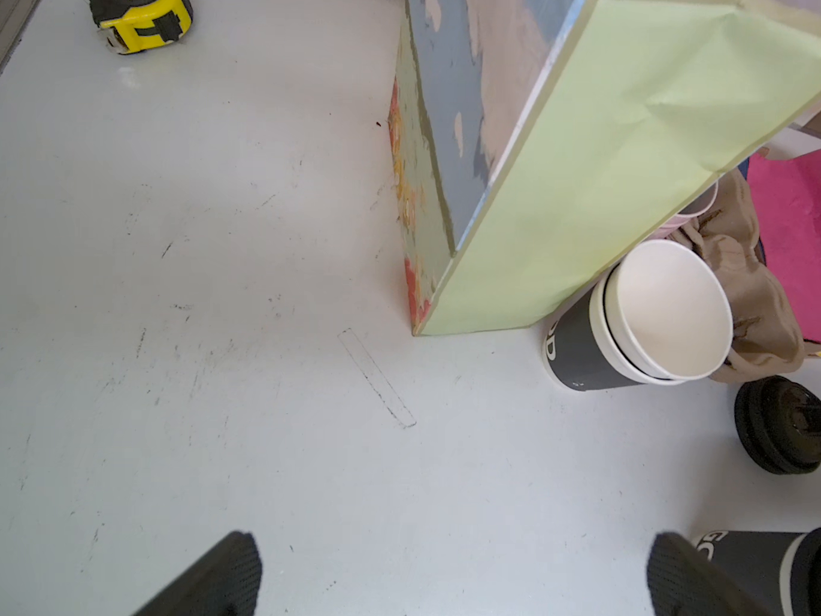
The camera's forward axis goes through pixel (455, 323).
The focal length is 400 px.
1. Relative to the gripper's fingertips, what are the x, y and z of the tape measure? Camera axes x right, y down, z forward; units inches.
(-9.9, -11.5, 8.8)
2. In inches, what are the coordinates of the cup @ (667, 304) in a camera-aligned frame (x right, y down, z forward) whose origin is the gripper's fingertip point?
(5.5, -2.5, 6.8)
